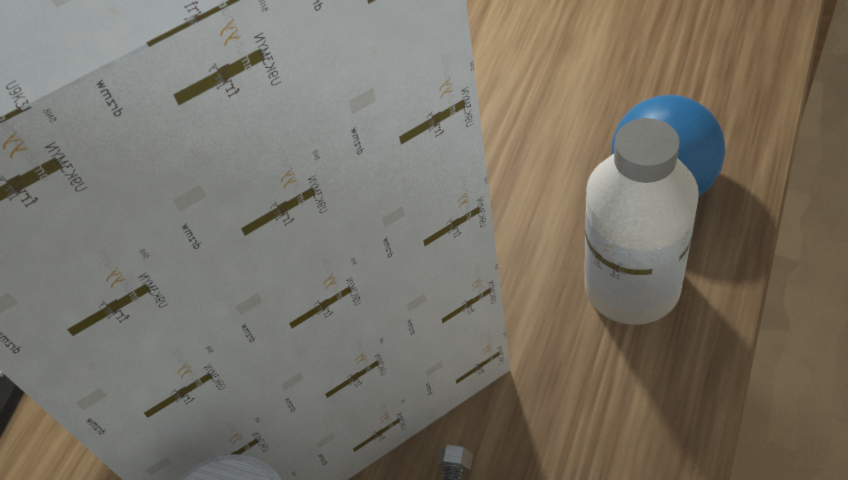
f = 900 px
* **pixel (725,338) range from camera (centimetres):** 50.3
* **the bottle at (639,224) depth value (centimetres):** 44.2
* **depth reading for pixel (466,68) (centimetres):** 31.7
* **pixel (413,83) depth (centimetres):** 30.7
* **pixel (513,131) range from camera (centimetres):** 61.3
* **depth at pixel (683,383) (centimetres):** 49.1
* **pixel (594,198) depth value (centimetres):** 45.6
